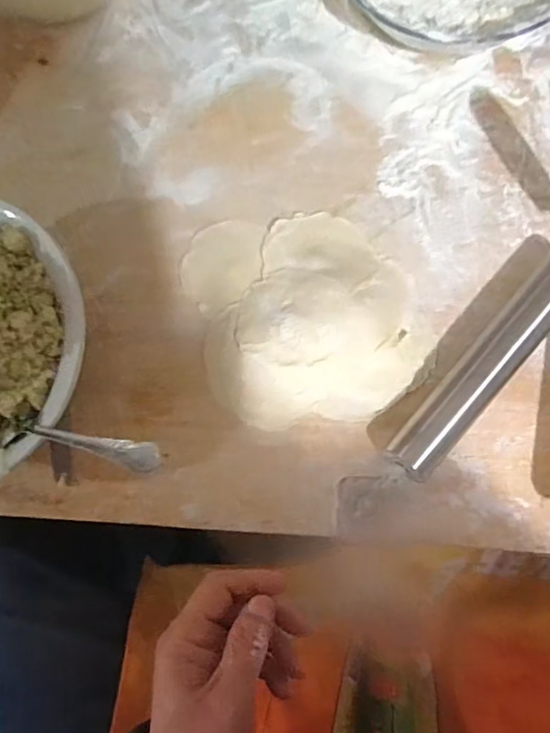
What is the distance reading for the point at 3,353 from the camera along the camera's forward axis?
37.5 cm

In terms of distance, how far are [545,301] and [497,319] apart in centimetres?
3.3

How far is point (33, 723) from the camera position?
1.401ft

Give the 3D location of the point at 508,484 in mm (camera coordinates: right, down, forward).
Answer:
(173, 90, 422)

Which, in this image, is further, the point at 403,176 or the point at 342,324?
the point at 403,176

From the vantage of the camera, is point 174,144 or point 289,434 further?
point 174,144

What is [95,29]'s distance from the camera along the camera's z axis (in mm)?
538

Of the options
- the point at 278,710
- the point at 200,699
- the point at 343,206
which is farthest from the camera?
the point at 343,206

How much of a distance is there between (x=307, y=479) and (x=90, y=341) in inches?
7.98

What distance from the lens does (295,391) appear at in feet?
1.412

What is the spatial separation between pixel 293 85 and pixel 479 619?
1.526ft

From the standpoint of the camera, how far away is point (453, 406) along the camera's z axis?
1.349 ft

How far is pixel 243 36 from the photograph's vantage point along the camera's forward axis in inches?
21.20

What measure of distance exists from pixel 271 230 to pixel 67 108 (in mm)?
214

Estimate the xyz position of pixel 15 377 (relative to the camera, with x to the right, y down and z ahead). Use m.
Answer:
(-0.178, 0.010, 0.384)

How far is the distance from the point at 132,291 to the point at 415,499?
0.272 meters

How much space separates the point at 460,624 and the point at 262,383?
0.249m

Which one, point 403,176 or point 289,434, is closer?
point 289,434

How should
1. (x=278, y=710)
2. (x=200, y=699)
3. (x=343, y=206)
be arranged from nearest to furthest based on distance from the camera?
(x=200, y=699), (x=278, y=710), (x=343, y=206)

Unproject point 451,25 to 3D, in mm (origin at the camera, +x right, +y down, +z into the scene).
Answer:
(142, -271, 520)

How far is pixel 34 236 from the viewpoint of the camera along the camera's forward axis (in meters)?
0.406

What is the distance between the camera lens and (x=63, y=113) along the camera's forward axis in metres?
0.522

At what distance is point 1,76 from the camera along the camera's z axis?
1.743 ft
